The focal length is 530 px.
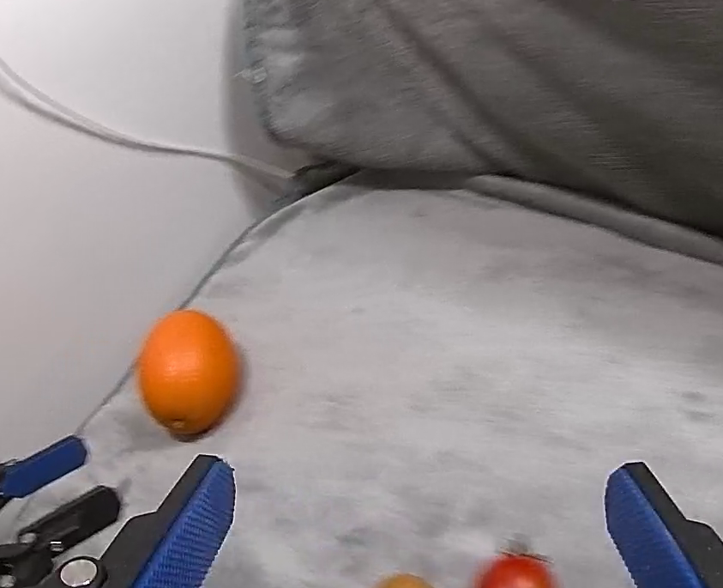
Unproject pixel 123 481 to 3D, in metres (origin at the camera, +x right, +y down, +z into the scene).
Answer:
(-0.159, 0.119, 0.306)

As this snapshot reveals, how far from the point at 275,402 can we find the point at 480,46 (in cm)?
23.0

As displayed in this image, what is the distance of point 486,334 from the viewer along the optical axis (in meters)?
0.273

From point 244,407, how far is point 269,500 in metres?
0.070

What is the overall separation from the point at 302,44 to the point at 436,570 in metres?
0.344

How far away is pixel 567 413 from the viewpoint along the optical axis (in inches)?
8.77

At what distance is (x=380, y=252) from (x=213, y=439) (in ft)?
0.529

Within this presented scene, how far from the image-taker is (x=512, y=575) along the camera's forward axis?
6.41 inches

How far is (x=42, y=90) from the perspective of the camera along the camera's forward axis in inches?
11.80

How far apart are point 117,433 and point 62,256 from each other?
0.134 metres

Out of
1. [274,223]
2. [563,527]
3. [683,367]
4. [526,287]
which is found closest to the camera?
[563,527]

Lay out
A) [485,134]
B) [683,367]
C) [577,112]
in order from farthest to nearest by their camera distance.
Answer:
[485,134]
[577,112]
[683,367]

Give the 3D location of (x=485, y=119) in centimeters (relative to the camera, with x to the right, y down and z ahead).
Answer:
(7.4, -10.8, 30.6)

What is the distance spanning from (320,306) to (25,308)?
0.727 feet

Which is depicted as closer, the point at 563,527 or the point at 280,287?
the point at 563,527

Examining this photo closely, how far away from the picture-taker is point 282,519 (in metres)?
0.245

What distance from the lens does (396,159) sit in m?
0.368

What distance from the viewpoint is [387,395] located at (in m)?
0.272

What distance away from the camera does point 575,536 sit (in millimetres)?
184

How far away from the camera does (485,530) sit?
7.98 inches

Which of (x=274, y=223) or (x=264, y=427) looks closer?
(x=264, y=427)

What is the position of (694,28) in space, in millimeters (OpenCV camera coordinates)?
(129, -110, 161)

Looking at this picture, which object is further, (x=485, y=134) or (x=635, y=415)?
(x=485, y=134)
